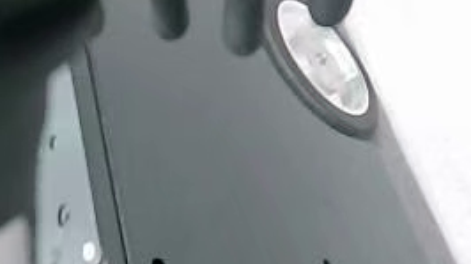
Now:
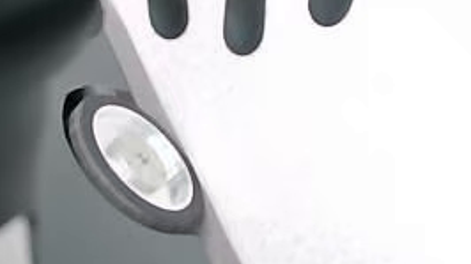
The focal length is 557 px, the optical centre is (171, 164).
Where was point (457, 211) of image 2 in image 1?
out of view
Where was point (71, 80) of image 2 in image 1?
out of view
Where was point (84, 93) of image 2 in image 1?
out of view
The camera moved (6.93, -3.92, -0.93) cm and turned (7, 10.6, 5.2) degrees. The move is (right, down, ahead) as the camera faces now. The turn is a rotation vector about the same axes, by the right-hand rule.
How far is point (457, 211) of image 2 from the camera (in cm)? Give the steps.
Same point in image 1: out of view, so can't triangulate
Depth by eye ~ 49.6 cm
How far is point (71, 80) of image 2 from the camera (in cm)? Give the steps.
Same point in image 1: out of view, so can't triangulate
Depth by eye ~ 62.3 cm
